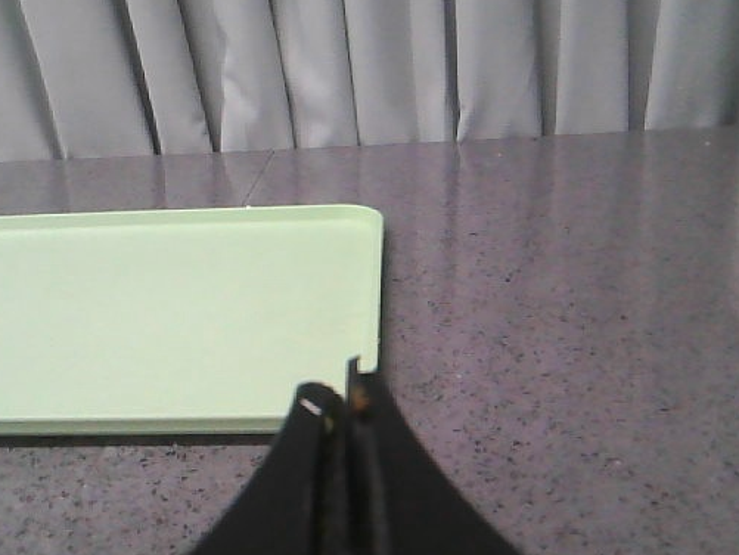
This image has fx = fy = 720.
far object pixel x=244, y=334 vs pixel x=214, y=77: Pixel x=214, y=77.
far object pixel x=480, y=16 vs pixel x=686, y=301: Pixel x=480, y=16.
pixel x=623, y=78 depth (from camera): 72 centimeters.
